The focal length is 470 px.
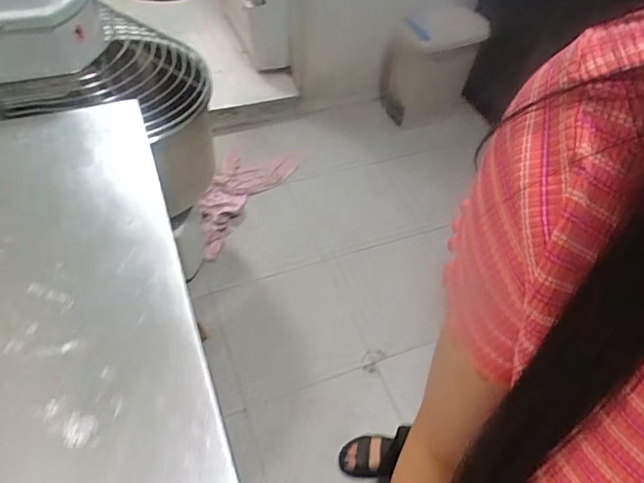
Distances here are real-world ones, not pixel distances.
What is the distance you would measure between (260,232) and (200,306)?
0.374m

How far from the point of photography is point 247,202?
71.33 inches

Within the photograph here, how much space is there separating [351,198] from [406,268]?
41.6 cm

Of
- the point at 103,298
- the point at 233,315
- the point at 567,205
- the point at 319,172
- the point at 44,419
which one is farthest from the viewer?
the point at 319,172

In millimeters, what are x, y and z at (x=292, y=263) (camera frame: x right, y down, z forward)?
(-106, 80, 1656)

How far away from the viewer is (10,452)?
458 mm

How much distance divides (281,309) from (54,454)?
1.081 metres

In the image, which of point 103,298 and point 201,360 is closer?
point 201,360

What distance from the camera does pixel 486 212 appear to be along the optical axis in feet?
0.799

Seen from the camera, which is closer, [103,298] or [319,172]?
[103,298]

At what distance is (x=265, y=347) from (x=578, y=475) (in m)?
1.282

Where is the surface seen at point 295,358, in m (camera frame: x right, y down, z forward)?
(-0.080, 0.357, 1.423)

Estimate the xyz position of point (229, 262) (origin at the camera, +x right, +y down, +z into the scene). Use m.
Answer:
(-0.322, 0.072, 1.620)

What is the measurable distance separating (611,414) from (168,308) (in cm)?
48.6

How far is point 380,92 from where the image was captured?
6.590 feet

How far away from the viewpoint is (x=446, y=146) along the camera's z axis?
2.030 meters

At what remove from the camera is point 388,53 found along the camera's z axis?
6.038 ft

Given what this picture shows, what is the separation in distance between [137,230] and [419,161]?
1545 mm

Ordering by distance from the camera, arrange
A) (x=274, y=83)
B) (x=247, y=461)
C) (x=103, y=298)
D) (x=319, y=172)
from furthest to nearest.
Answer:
(x=274, y=83) → (x=319, y=172) → (x=247, y=461) → (x=103, y=298)

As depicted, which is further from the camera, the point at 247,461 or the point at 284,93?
the point at 284,93

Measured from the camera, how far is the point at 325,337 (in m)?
1.474

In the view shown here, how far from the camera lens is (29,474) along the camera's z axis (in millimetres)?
446

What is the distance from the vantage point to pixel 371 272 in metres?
1.639
